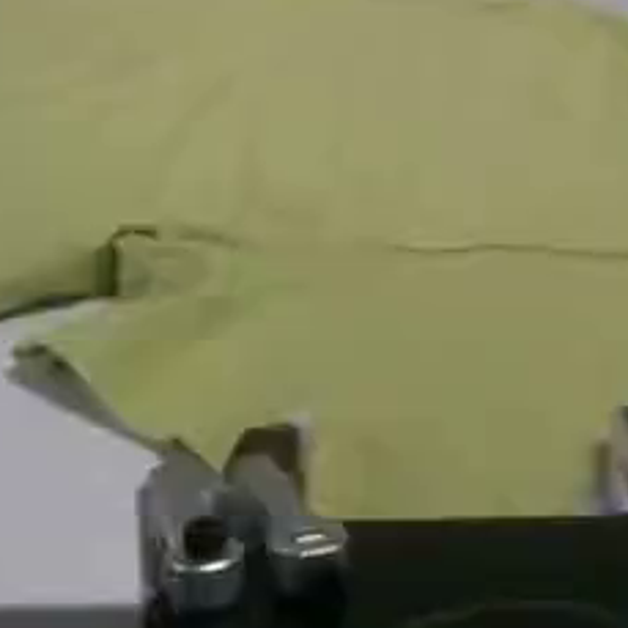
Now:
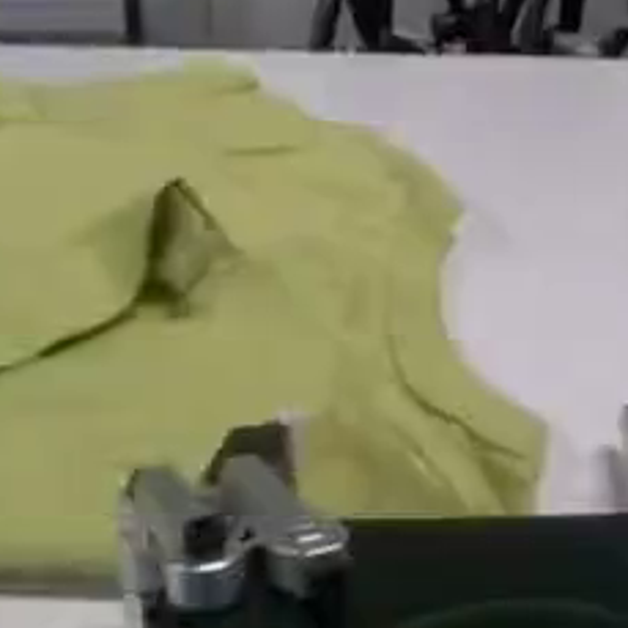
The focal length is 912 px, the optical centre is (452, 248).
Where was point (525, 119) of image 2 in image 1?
out of view
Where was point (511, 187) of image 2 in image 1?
out of view
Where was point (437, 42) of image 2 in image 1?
out of view
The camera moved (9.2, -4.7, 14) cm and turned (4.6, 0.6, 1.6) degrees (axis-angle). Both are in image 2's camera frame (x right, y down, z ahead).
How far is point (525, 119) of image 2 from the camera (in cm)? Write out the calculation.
In image 1: out of view, so can't triangulate
Depth ≈ 48.7 cm
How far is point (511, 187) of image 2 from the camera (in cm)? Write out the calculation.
In image 1: out of view, so can't triangulate
Depth ≈ 39.6 cm
